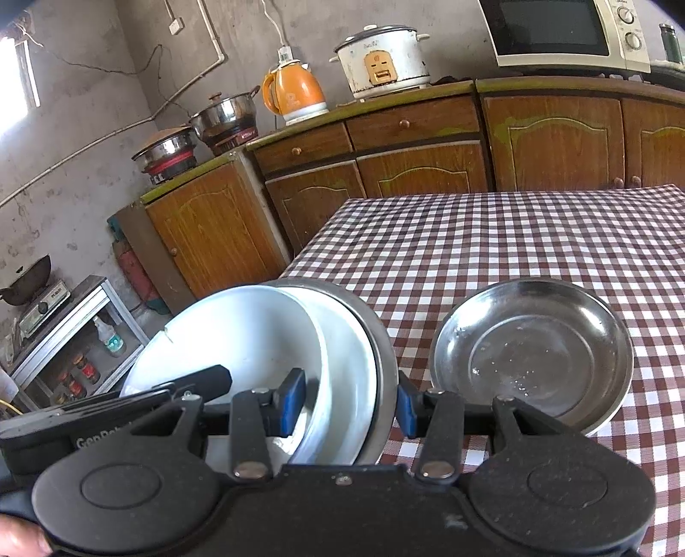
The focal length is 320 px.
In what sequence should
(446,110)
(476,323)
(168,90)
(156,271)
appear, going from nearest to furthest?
(476,323), (446,110), (156,271), (168,90)

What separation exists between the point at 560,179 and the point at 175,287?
4.751 feet

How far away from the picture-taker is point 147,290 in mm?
1596

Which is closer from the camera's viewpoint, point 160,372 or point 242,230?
point 160,372

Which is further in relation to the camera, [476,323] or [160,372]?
[476,323]

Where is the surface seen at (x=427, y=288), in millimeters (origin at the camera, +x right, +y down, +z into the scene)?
(116, -14, 434)

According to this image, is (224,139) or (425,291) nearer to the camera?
(425,291)

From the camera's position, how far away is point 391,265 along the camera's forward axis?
1.667 feet

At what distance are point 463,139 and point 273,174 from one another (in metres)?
0.640

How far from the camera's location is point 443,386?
279 mm

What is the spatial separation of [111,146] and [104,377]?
1.447 metres

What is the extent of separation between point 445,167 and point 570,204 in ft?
1.242

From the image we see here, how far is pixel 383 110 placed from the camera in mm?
744

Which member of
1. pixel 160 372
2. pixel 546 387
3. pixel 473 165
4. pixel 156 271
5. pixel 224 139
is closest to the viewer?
pixel 160 372

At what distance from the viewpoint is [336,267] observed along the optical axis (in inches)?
21.86

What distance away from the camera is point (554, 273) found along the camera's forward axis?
1.200 ft

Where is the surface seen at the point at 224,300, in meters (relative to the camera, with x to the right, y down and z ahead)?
(-0.065, 0.001, 0.165)

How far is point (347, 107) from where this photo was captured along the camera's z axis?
0.779 meters

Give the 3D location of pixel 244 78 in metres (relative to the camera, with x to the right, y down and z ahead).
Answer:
(-0.508, -1.125, 1.279)

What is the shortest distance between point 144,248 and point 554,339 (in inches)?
57.76

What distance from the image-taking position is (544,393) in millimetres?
247

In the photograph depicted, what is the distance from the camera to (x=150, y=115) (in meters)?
1.638

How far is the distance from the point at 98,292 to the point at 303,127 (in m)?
1.022
